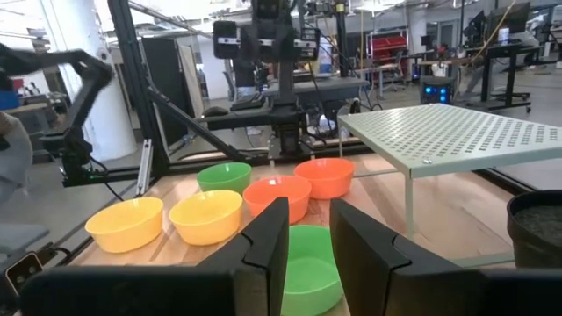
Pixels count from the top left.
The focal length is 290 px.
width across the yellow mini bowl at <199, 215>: 103 mm
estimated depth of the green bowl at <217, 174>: 652 mm
